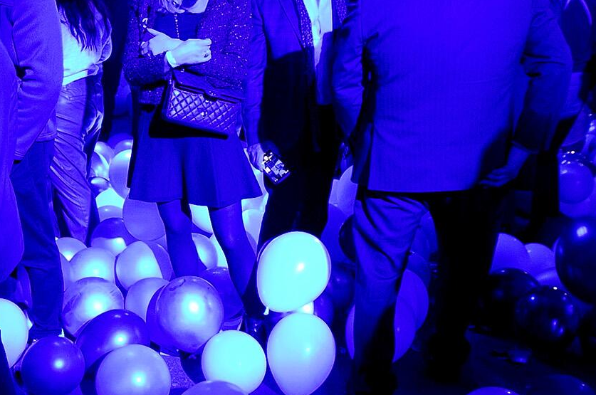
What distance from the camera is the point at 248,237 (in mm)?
3078

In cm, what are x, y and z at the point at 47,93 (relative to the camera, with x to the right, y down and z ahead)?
(-93, -38, 252)

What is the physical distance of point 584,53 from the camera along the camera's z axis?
4234mm

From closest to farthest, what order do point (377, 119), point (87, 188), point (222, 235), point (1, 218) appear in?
1. point (1, 218)
2. point (377, 119)
3. point (222, 235)
4. point (87, 188)

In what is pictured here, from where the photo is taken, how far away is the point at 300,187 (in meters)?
3.46

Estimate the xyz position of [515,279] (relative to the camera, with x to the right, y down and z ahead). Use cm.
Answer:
(97, 38, 332)

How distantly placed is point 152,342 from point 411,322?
1.08m

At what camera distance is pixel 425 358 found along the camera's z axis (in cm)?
313

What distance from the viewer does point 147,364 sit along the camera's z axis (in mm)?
2445

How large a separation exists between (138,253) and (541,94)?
183cm

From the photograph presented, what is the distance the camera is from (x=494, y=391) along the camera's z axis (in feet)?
7.77

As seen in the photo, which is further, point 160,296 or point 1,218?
point 160,296

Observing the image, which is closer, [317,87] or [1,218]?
[1,218]

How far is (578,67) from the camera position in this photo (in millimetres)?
4268

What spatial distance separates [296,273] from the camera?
2.81 meters

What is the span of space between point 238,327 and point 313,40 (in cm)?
129

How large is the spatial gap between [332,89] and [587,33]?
2325mm

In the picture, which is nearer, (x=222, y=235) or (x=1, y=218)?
(x=1, y=218)

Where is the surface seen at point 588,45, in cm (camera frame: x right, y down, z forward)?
(161, -85, 425)

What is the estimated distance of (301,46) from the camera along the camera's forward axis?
3.04 metres

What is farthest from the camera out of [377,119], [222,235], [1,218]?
[222,235]

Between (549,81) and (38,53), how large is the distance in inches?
69.7

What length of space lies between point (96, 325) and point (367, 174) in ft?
4.01
